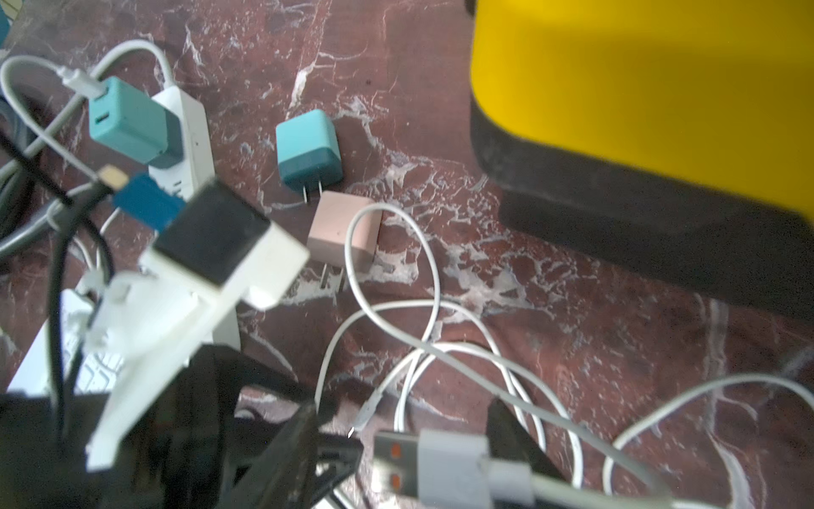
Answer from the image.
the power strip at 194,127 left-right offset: 180 mm to the left
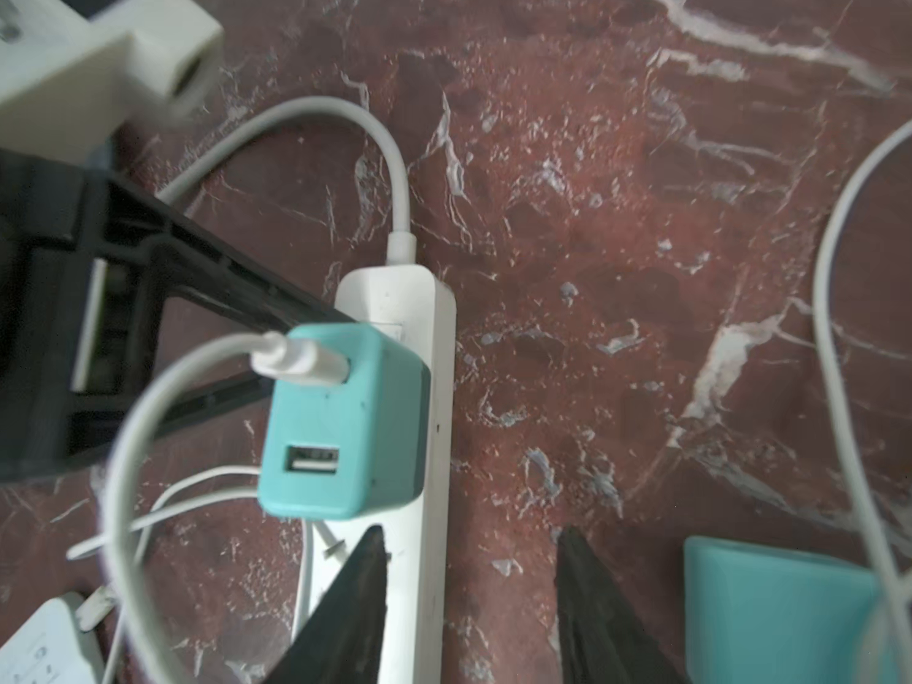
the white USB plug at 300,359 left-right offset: 33 mm to the left
